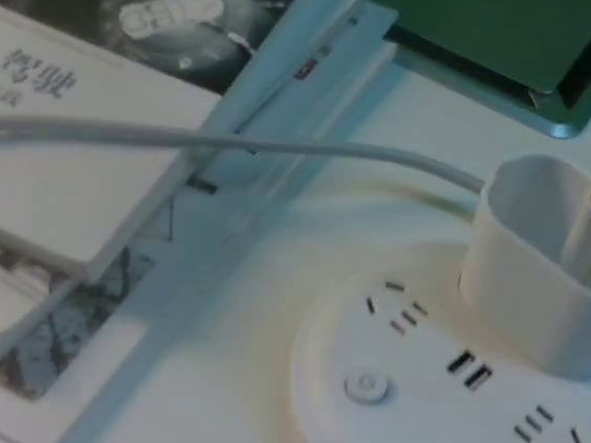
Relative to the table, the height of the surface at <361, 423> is 3.2 centimetres.
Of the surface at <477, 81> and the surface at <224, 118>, the surface at <477, 81> is lower.
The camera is 33.5 centimetres above the table.
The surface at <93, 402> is 0.0 centimetres above the table.
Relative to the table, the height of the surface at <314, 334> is 3.0 centimetres.
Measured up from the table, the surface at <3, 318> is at 2.9 centimetres.
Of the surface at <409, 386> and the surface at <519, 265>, the surface at <519, 265> is higher.
